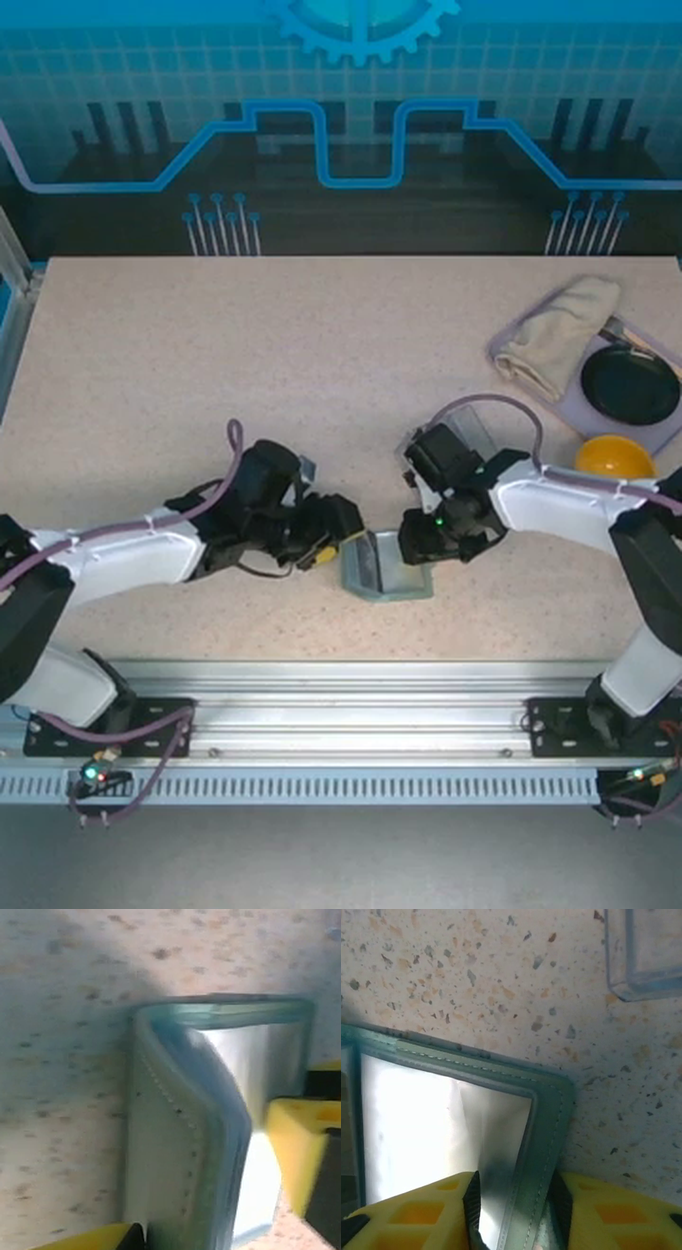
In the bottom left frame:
I'd like to know the distance between point (40, 1115) and point (127, 914). Use mm. Just the number.
54
Relative to the camera, is point (39, 952) farther off than point (198, 913)?
no
Checking: how far is point (127, 914) from my camera right now? Use mm. Just the number.
122
